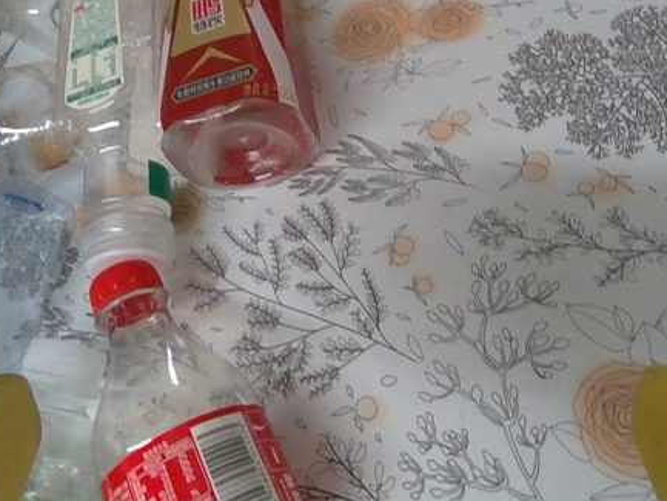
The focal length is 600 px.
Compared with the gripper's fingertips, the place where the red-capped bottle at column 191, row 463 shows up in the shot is lower.
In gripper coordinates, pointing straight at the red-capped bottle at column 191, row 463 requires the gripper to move down.
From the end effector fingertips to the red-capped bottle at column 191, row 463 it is 12 cm.
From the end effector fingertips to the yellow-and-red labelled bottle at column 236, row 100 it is 17 cm.
